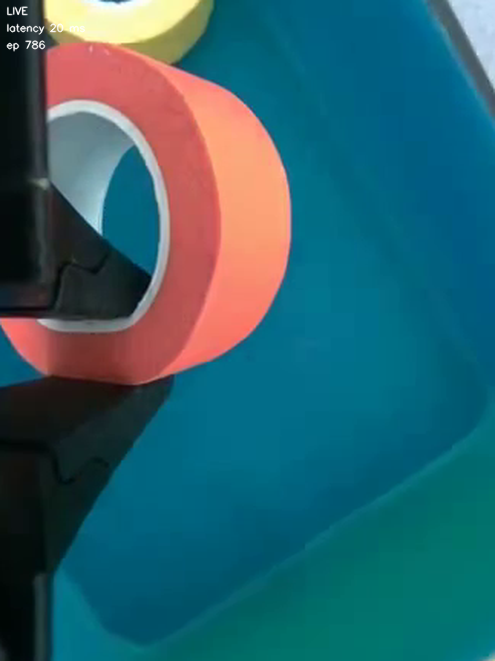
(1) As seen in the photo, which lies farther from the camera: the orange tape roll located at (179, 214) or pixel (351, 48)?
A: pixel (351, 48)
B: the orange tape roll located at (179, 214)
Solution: A
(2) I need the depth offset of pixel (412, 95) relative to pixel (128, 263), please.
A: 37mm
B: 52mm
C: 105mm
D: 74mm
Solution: B
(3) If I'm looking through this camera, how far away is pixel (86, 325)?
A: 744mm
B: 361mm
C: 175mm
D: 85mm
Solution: D
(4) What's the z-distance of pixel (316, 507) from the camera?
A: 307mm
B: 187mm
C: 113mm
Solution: B
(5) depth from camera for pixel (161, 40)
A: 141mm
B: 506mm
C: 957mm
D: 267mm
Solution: A
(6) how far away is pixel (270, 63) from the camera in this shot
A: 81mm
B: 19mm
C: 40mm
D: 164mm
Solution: D
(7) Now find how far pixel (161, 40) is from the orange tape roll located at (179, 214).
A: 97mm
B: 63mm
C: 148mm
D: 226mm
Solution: A
